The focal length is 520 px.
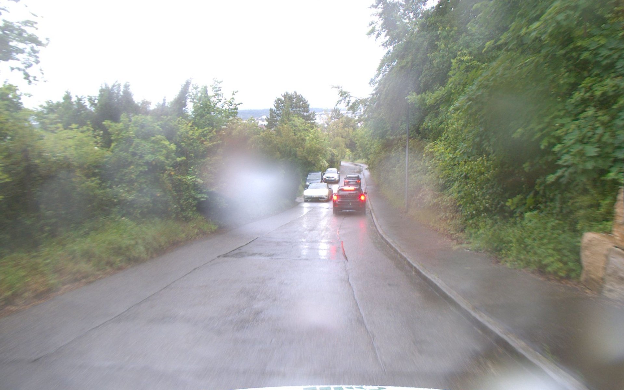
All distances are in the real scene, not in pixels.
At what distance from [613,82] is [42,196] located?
8.83 m

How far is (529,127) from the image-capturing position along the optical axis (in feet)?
29.1

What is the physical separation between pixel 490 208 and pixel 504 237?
2496 millimetres

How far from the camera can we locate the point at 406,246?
40.5ft

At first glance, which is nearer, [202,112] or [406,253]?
[406,253]

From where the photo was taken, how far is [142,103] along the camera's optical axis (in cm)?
1894

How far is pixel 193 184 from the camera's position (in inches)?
629

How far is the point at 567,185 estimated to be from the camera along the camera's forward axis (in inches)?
369

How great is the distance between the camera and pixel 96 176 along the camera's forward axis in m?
10.7

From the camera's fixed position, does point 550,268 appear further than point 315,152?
No

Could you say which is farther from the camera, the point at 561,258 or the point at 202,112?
the point at 202,112

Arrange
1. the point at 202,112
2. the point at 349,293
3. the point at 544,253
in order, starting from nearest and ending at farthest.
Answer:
1. the point at 349,293
2. the point at 544,253
3. the point at 202,112

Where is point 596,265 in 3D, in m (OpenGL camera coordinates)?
(3.62, -0.91, -6.79)

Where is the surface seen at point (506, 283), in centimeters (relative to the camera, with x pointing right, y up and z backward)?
(264, -122, -732)

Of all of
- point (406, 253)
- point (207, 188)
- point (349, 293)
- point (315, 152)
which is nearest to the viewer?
point (349, 293)

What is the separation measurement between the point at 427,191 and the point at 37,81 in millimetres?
15047

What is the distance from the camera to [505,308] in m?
5.98

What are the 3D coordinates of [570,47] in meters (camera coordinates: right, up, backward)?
(4.26, 2.31, -8.80)

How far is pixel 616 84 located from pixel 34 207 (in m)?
9.18

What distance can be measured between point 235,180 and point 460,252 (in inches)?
380

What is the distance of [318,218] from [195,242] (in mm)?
10296

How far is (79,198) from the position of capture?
9.68m

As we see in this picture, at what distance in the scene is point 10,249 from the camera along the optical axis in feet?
23.9
